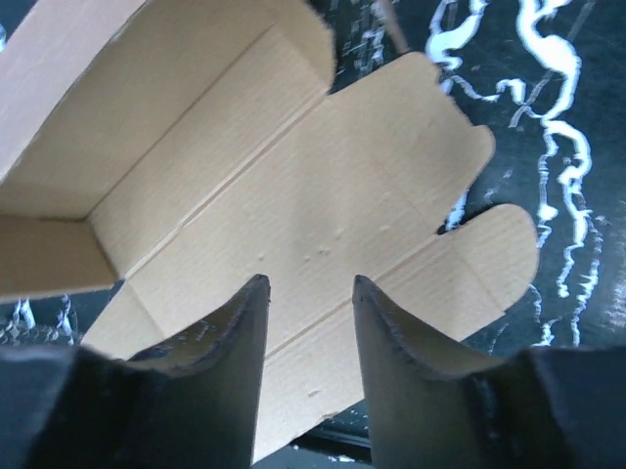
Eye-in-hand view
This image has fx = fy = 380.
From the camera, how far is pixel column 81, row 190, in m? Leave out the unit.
0.225
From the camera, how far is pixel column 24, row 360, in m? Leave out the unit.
0.034
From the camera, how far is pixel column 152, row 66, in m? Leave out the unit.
0.182
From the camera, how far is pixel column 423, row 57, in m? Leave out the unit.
0.183
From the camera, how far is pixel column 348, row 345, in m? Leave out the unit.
0.208
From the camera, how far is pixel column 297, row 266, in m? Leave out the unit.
0.210
